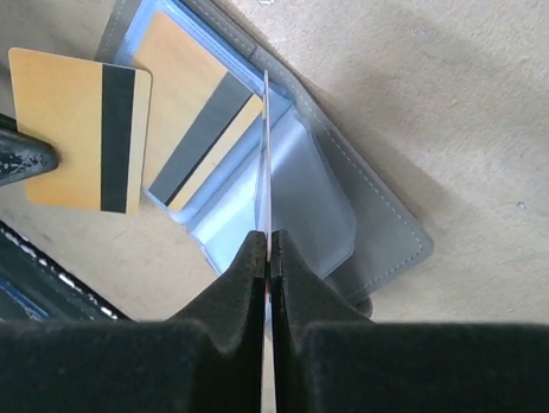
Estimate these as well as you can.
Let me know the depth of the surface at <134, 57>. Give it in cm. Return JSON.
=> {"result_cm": 19.4}
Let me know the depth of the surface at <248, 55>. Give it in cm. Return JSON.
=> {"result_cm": 18.0}
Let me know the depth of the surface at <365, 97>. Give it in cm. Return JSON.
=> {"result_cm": 17.0}
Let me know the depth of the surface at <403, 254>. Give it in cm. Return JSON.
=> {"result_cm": 19.8}
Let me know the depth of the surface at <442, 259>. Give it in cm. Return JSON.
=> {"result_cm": 19.1}
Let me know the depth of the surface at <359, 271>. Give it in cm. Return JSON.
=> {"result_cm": 21.1}
